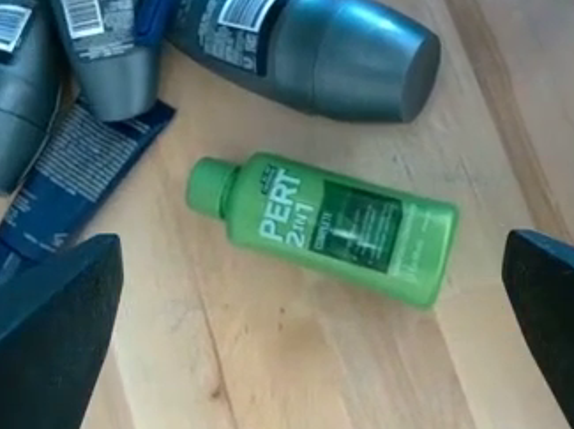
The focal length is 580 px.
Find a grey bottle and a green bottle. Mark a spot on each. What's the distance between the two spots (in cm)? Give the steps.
Grey bottle: at (308, 45), depth: about 19.4 cm
Green bottle: at (364, 232), depth: about 19.7 cm
Gap across the image: about 6.6 cm
Depth gap = 19.7 - 19.4 = 0.3 cm
Distance = sqrt(gap across the image^2 + depth gap^2) = sqrt(6.6^2 + 0.3^2) = 6.6 cm
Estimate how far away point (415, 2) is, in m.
0.23
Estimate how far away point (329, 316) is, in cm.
22.6
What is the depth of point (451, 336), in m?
0.21
